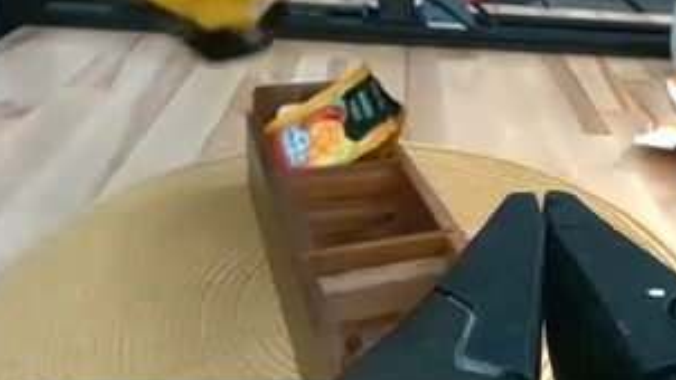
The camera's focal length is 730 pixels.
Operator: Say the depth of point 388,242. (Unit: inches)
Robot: 12.8 inches.
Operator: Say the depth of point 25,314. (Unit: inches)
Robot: 14.3 inches.
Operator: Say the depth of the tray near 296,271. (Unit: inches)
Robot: 12.7 inches.
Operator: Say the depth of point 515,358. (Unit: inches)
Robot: 2.4 inches.
